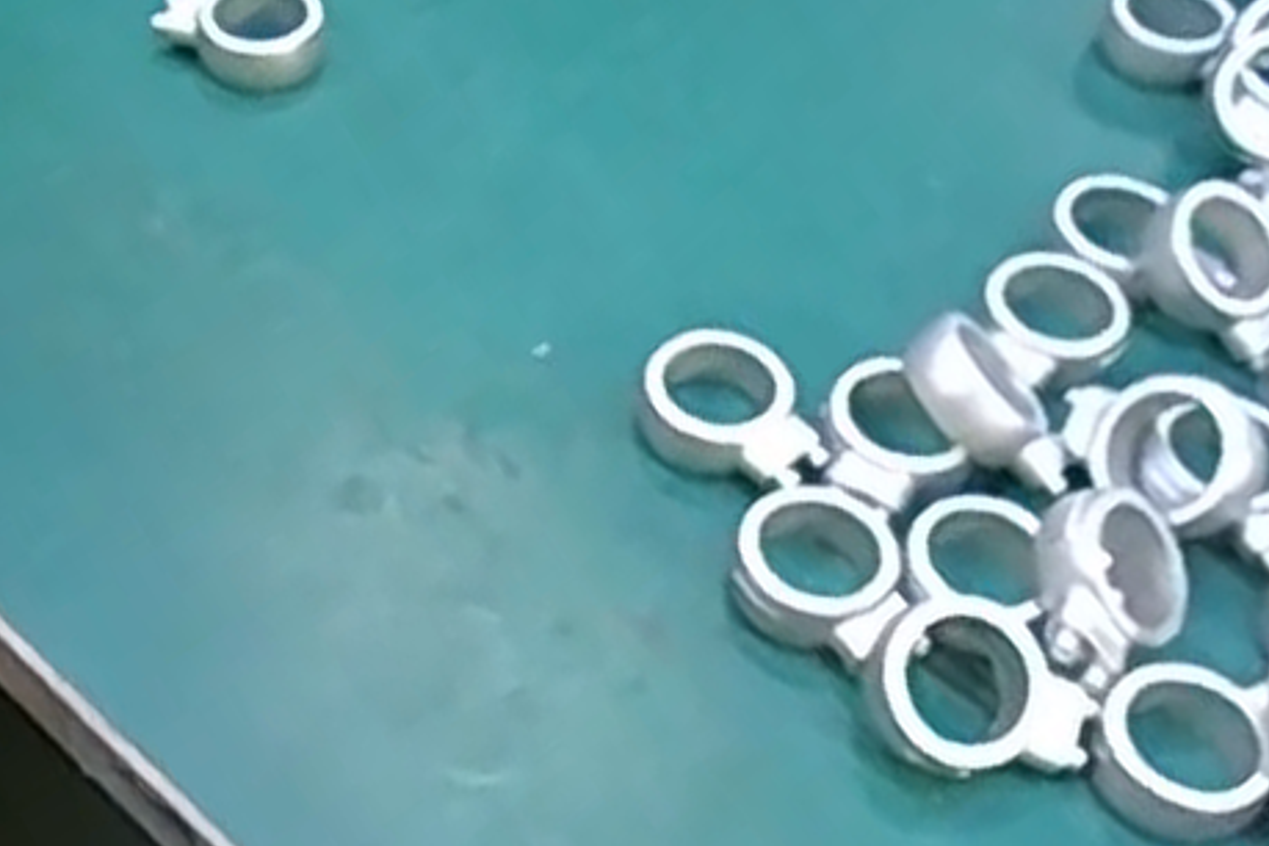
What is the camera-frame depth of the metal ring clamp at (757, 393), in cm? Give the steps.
Edge pixels: (636, 426), (813, 427)
True size parallel to the image plane ≈ 3.0 cm
Apparent size = √((813 − 636)² + (427 − 426)²) = 177 px
Focal length ≈ 1930 px
Distance from the camera = focal length × true size / apparent size = 1930 × 3.0 / 177 = 32.7 cm
